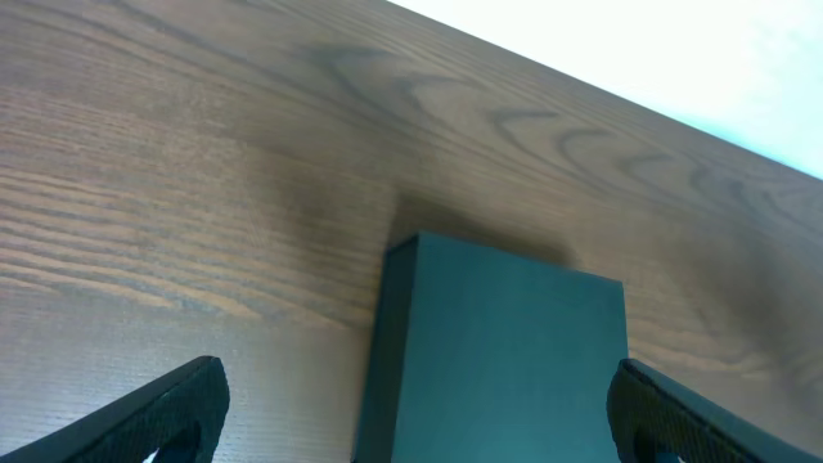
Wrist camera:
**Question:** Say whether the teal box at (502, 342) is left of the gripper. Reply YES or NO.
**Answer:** NO

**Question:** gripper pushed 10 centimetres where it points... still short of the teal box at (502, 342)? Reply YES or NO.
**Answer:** YES

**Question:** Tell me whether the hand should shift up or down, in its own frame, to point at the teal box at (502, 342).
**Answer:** down

